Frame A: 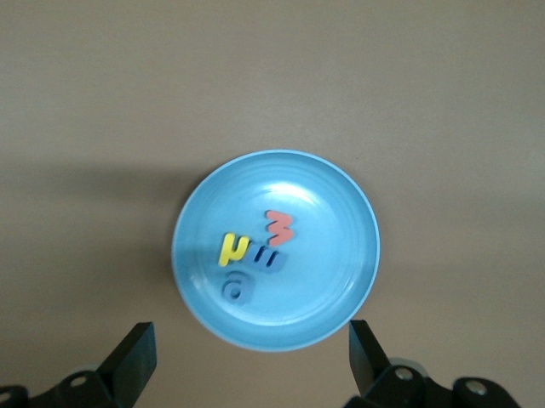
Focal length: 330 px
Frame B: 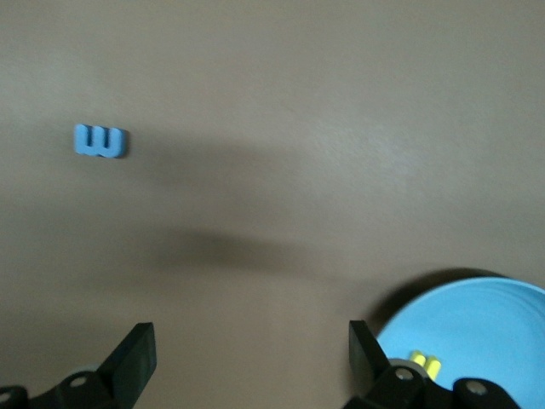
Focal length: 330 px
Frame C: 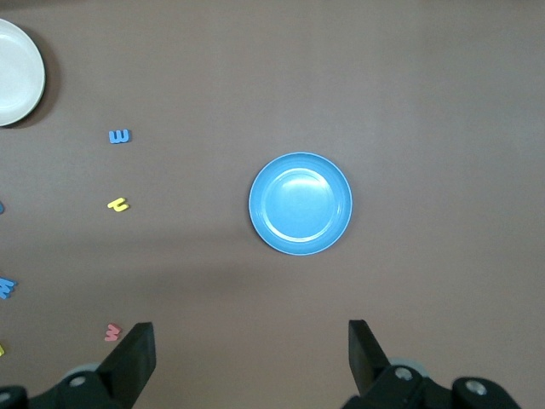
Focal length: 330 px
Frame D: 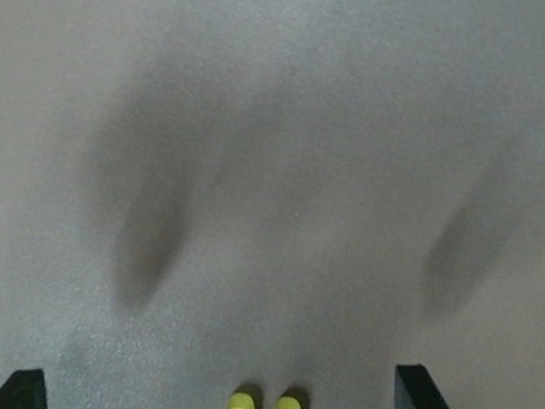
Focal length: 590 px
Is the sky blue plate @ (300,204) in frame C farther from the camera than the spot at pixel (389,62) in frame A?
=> Yes
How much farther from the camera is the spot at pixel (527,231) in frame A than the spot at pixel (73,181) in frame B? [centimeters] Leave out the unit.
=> 8.4
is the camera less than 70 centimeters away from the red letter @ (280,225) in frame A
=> Yes
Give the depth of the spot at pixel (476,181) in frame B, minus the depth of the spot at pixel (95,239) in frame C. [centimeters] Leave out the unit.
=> -37.8
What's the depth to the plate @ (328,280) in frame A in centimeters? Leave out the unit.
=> 33.7
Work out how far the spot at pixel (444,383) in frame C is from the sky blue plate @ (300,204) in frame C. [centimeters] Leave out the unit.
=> 48.1
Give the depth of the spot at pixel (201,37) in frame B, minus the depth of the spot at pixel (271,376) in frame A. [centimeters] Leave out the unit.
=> -9.7
